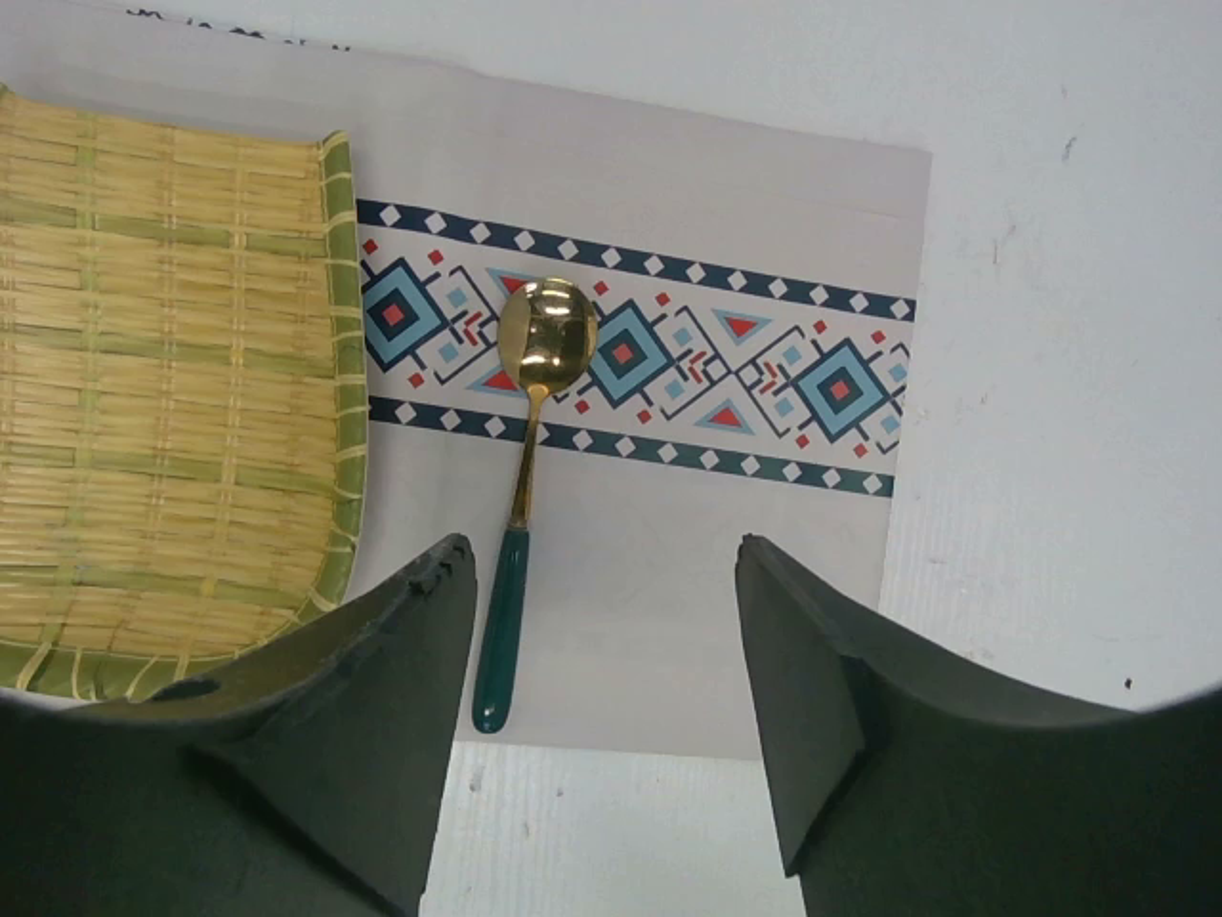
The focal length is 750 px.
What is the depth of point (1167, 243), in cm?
34.6
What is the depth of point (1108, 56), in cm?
34.1
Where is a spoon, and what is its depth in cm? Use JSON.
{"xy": [548, 323], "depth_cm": 28.7}
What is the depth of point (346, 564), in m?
0.271
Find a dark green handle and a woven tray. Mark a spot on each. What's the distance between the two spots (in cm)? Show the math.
Dark green handle: at (499, 654), depth ≈ 30.6 cm
Woven tray: at (184, 354), depth ≈ 28.4 cm
Offset across the image ≈ 16.9 cm
Depth offset = 30.6 - 28.4 = 2.2 cm
Total distance = √(offset across the image² + depth offset²) = √(16.9² + 2.2²) = 17.0 cm
